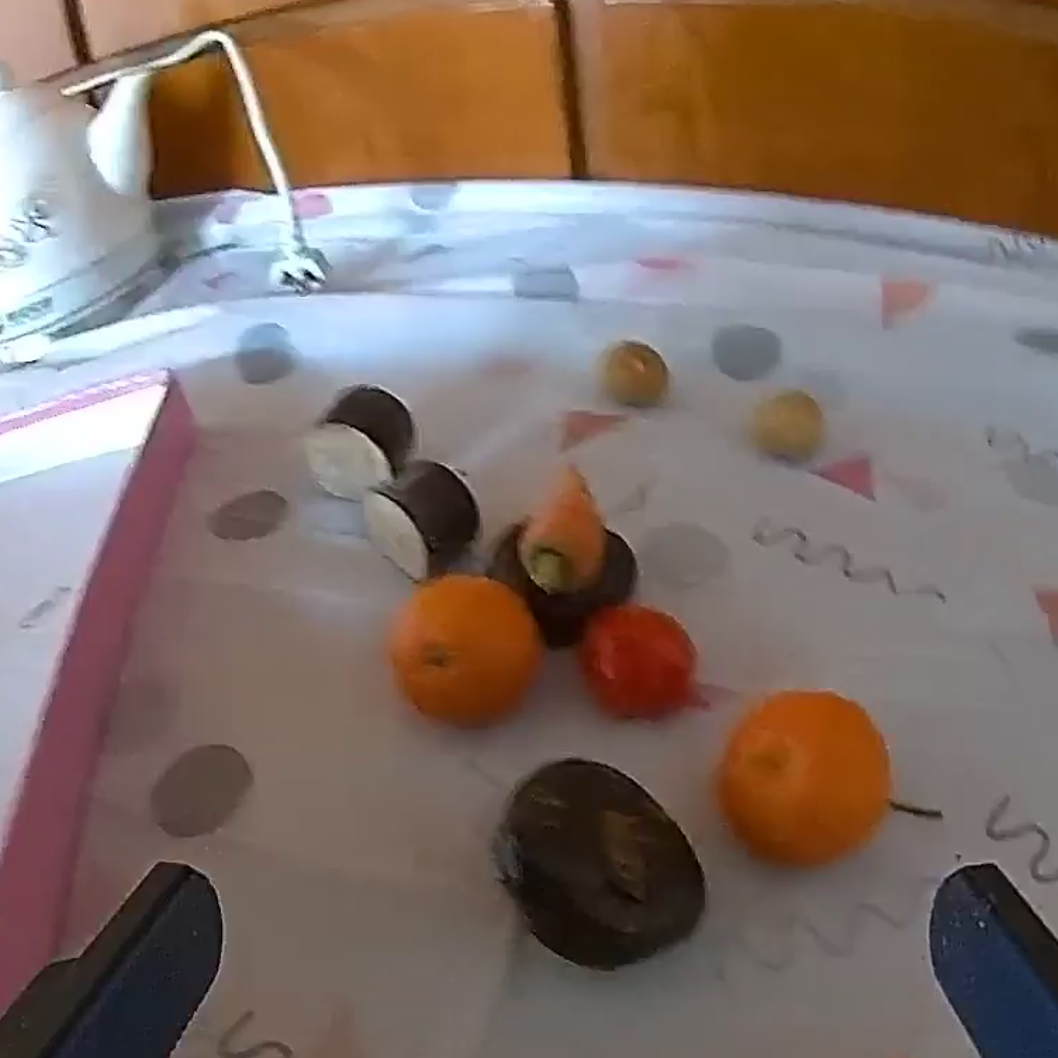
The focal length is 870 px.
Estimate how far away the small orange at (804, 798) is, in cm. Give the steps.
Actual size ≈ 4.0 cm
Opposite edges: (804, 691), (804, 865)
Size in pixels = 865 - 691 = 174 px
Distance = focal length · actual size / size in pixels = 870 · 4.0 / 174 = 20.0 cm
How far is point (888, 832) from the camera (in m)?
0.203
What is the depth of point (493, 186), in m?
0.468
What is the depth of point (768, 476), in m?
0.310
